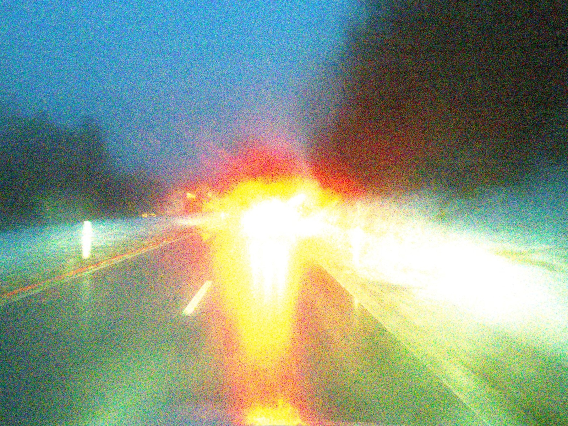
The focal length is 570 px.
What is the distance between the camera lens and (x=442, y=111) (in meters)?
22.0

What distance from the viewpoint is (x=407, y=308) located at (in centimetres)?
854

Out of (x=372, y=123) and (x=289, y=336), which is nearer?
(x=289, y=336)

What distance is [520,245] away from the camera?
9940 millimetres

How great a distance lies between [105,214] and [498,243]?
10001 millimetres

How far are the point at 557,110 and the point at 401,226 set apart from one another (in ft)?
17.8

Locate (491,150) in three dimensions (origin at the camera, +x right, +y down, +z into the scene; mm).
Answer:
(6172, -1769, 17138)

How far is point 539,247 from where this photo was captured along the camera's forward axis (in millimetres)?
9275

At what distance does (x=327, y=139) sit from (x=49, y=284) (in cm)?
4068

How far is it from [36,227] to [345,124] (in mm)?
19978

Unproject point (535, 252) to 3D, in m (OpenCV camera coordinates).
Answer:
(4.04, 0.60, 9.28)

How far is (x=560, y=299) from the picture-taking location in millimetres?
7353

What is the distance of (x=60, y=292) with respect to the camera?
10.1 metres

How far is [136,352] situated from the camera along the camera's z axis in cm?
619

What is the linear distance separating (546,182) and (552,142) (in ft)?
7.32

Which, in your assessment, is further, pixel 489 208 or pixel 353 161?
pixel 353 161

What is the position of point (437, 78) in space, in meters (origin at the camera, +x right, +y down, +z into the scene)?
(5.22, -4.36, 19.63)

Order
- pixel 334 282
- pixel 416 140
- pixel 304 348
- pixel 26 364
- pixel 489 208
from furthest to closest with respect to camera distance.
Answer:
pixel 416 140 > pixel 489 208 > pixel 334 282 > pixel 304 348 > pixel 26 364

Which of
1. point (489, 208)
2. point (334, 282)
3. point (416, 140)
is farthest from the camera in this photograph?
point (416, 140)

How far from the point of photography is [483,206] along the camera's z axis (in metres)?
14.0

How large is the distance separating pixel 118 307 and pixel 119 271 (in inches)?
206

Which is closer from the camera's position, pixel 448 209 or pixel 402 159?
pixel 448 209

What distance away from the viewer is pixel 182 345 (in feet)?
21.0
